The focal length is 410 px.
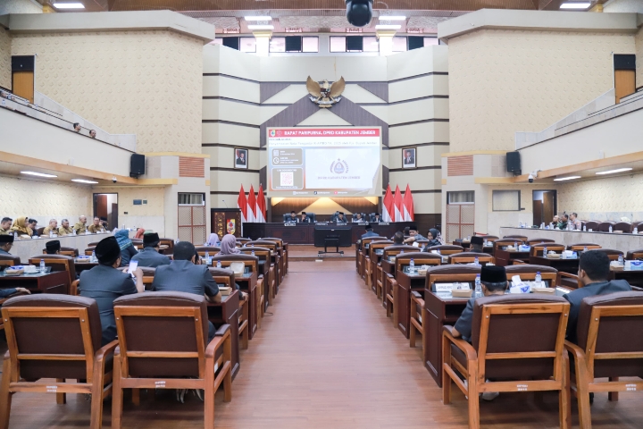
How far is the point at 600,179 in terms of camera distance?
1196 centimetres

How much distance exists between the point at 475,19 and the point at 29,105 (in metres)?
13.6

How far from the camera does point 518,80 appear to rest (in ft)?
47.2

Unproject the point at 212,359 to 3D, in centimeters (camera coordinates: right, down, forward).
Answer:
(-60, 80, 225)

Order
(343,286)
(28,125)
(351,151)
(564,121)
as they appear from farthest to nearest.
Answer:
(351,151) → (564,121) → (28,125) → (343,286)

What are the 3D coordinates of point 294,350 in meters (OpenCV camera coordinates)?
(-0.26, 1.29, 3.88)

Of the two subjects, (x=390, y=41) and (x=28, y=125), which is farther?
(x=390, y=41)

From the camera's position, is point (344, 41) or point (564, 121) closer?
point (564, 121)

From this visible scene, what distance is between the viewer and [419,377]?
10.5 ft

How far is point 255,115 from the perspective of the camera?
17.0 metres

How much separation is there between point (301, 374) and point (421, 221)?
1388cm

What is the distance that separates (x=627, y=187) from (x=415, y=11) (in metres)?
9.39

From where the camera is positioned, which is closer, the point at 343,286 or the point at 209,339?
the point at 209,339

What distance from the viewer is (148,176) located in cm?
1400

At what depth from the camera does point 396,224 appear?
14633mm

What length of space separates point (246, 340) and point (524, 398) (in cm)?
240

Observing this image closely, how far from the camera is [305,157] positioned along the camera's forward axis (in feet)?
52.1

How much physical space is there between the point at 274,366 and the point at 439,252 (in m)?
2.78

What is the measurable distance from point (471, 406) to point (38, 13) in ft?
59.9

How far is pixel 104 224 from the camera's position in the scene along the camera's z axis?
12.9 metres

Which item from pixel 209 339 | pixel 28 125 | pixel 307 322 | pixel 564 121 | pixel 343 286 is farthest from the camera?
pixel 564 121

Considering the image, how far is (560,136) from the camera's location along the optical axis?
443 inches

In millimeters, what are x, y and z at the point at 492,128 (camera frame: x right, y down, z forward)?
(5924, -2985, 14211)
